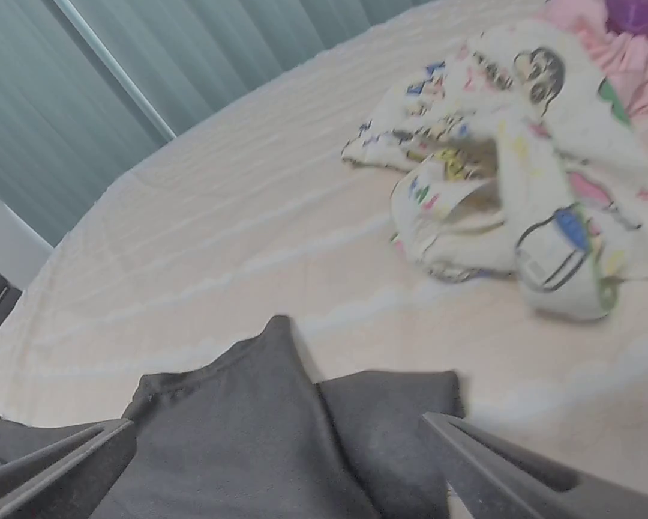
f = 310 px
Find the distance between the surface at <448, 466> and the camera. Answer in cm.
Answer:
7.6 cm
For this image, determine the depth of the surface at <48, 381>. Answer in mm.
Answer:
299 mm
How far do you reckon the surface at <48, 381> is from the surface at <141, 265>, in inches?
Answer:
8.5 in
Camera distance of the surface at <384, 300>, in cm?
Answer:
19.0 cm
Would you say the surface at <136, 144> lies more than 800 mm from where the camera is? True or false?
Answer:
true
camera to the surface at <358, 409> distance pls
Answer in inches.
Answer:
5.3 in
